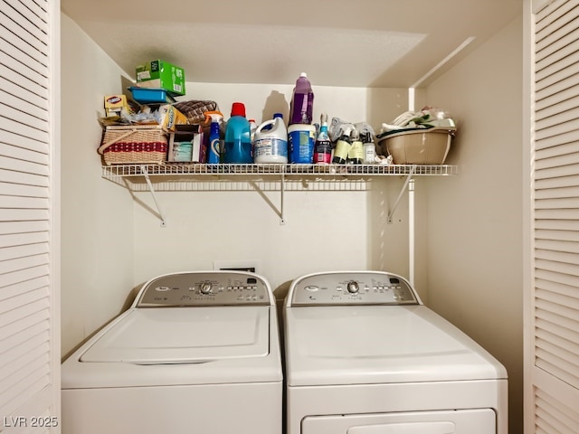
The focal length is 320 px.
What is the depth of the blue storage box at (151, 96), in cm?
150.8
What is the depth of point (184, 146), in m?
1.524
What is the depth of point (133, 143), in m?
1.493
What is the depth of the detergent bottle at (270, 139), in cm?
152.6
